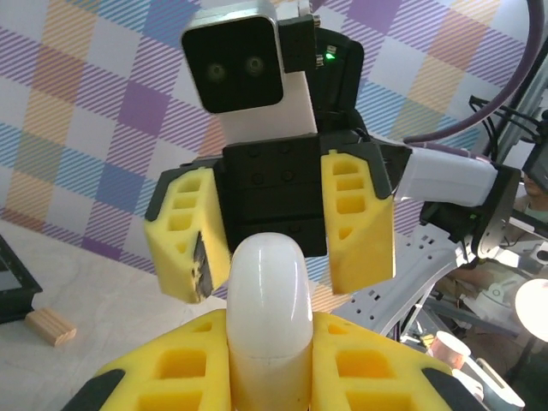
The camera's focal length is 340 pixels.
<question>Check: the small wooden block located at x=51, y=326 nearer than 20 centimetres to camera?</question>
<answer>no</answer>
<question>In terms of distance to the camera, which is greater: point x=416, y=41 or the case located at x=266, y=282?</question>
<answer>point x=416, y=41</answer>
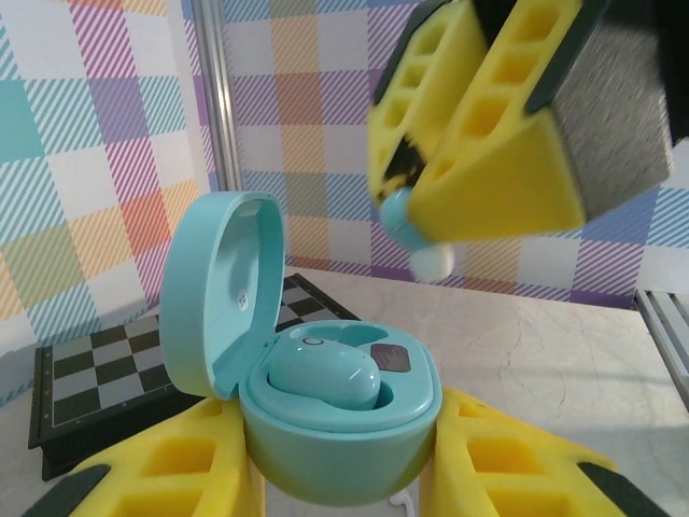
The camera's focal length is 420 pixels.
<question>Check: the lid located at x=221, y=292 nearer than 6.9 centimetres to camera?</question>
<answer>no</answer>
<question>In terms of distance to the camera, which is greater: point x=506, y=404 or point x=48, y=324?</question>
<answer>point x=48, y=324</answer>
